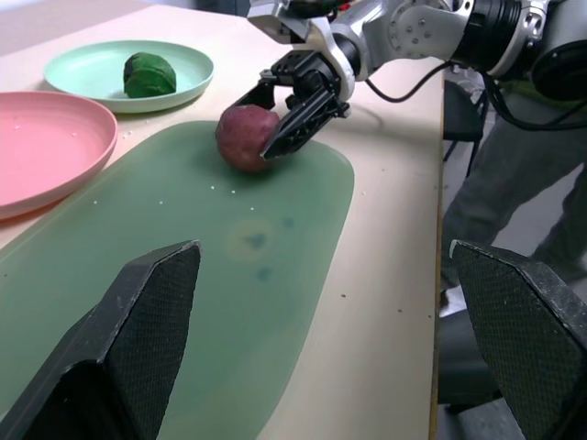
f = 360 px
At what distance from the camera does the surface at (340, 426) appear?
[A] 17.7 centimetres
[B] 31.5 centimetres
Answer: [A]
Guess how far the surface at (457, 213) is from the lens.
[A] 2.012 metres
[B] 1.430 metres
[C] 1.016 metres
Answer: [C]
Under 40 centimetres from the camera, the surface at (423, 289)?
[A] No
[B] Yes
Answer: [B]
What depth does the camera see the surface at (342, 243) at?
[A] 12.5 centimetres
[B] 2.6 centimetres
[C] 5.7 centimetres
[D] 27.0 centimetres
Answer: [D]
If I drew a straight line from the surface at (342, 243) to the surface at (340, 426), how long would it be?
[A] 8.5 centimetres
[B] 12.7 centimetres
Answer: [B]
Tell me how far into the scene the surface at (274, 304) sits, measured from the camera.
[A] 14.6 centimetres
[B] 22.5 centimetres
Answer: [B]
